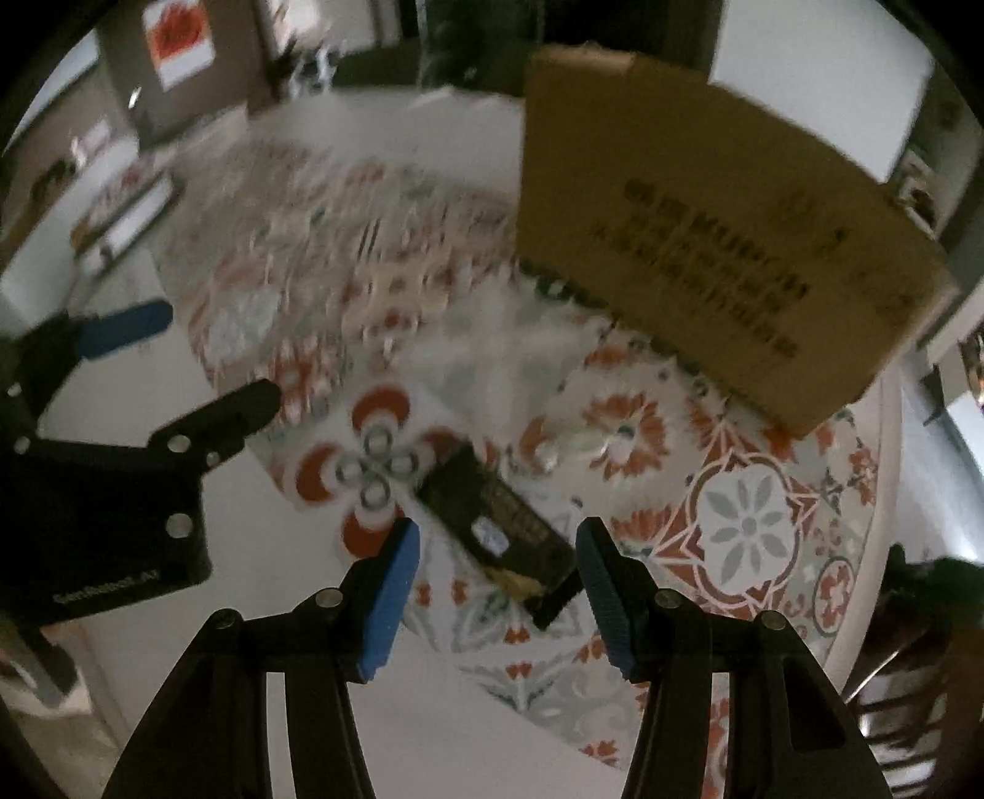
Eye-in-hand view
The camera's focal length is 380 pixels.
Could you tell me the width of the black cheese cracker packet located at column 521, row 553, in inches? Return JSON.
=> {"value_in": 1.4}
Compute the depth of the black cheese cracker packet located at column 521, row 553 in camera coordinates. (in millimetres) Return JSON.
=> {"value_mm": 163}
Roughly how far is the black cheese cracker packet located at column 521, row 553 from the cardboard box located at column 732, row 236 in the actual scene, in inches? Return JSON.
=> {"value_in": 6.9}
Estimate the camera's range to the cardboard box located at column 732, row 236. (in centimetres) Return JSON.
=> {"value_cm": 13.4}
